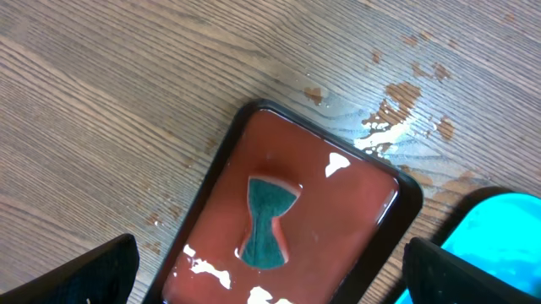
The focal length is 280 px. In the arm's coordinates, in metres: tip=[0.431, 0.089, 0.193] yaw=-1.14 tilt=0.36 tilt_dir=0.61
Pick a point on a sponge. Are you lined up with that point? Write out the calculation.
Sponge: pixel (273, 194)
Going straight down, the gripper lands at: (283, 165)
Offset right in the image ≈ -0.009 m
Offset up in the image ≈ -0.024 m
Image right, in the arm's axes = (cos(yaw), sin(yaw)) = (cos(-1.14), sin(-1.14)) = (0.418, -0.909)
Image up, in the arm's axes = (-sin(yaw), cos(yaw)) = (0.909, 0.418)
Move = offset right × image right + offset up × image up = -0.009 × (0.418, -0.909) + (-0.024) × (0.909, 0.418) = (-0.026, -0.002) m
Target = tip + move = (0.431, 0.089) + (-0.026, -0.002) = (0.405, 0.087) m
Length of the move = √((-0.026)² + (-0.002)²) = 0.026 m
Lined up (within 0.02 m)? 0.026 ≥ 0.02, so no
